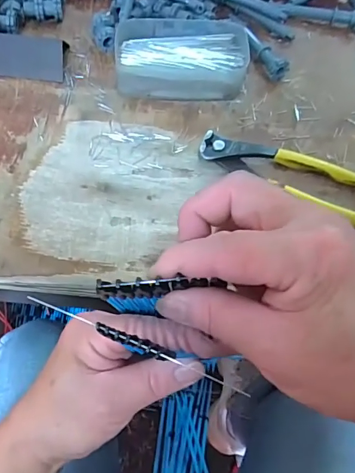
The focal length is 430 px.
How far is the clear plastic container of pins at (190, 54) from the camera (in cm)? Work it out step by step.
Edge pixels: (114, 56), (250, 60)
True size ≈ 12.6 cm
Size in pixels = sqrt((250 - 114)^2 + (60 - 56)^2) = 136 px
Distance = focal length * true size / size in pixels = 430 * 12.6 / 136 = 39.8 cm
